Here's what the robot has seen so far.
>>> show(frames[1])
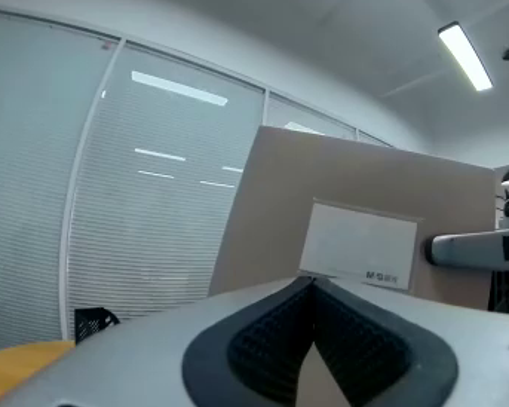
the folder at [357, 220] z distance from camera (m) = 0.16
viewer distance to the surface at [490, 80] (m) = 1.35
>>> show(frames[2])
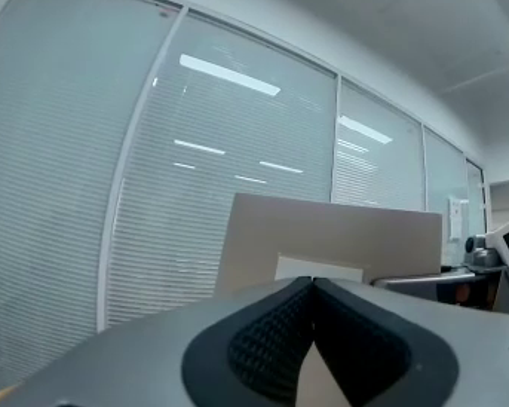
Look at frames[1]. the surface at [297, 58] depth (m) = 1.93
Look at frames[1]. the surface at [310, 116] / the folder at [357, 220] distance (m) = 1.97
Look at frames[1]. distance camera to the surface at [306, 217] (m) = 0.17
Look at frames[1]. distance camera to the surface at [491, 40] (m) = 1.40
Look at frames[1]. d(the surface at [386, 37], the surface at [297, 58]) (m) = 1.35
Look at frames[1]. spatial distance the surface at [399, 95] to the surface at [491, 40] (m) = 1.65
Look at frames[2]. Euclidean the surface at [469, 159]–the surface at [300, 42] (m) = 2.71
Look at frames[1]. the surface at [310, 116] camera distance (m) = 1.90
